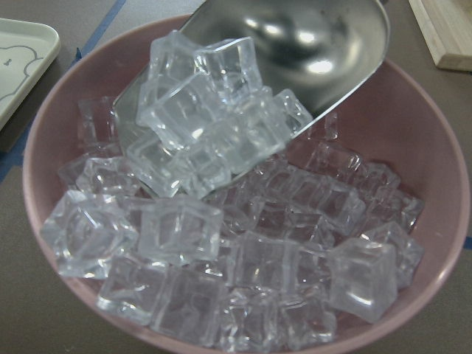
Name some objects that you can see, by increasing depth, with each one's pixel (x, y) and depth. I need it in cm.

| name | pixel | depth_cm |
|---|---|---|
| clear ice cube | [297, 117] | 16.0 |
| clear ice cube | [99, 125] | 18.5 |
| pink bowl | [390, 119] | 21.1 |
| white tray | [27, 49] | 32.8 |
| wooden board | [445, 26] | 38.1 |

